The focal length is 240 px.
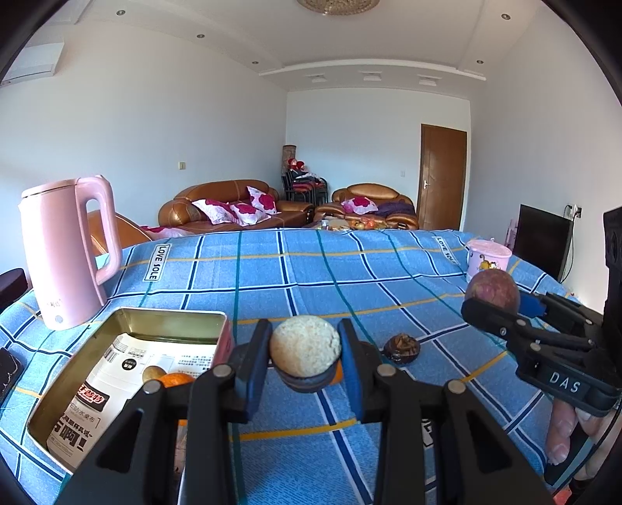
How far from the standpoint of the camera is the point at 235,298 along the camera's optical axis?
1.083ft

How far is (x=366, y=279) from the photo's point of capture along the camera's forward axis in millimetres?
396

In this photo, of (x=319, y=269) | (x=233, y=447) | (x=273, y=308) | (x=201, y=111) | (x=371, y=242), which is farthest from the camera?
(x=201, y=111)

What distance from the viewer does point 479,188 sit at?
3.052 meters

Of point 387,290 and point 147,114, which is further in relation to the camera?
point 147,114

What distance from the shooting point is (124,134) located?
1541mm

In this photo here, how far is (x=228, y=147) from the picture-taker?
2.940 metres

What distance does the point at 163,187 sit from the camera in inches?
85.35

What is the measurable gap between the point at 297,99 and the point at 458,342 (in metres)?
5.015

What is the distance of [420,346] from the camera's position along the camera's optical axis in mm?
243

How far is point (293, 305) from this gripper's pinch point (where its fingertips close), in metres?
0.194

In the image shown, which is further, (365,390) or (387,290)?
(387,290)

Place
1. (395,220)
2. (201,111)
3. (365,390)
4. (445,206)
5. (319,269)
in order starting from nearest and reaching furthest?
(365,390), (319,269), (201,111), (395,220), (445,206)

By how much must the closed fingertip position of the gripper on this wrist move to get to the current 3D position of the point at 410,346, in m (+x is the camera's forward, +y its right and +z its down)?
(0.088, 0.110, 0.049)

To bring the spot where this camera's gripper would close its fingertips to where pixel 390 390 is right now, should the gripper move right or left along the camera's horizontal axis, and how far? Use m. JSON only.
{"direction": "right", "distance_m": 0.029}

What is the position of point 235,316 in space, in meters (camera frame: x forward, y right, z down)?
(0.294, -0.089, 0.065)

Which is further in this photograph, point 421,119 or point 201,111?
point 421,119

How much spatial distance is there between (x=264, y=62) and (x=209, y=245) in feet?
12.758

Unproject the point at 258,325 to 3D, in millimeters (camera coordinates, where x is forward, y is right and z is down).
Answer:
(107, -21, 28)

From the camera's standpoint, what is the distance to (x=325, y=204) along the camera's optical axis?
3.556 m

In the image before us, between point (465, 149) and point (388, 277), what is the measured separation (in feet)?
14.542

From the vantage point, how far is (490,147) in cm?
251.8

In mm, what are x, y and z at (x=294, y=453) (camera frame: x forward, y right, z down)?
(132, -7, 135)

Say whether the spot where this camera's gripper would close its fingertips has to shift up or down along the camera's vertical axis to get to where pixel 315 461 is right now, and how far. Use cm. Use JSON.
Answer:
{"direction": "down", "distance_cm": 10.4}

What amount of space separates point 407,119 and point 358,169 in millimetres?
1374

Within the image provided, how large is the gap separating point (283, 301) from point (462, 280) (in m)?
0.373

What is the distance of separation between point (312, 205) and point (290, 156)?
1.438m
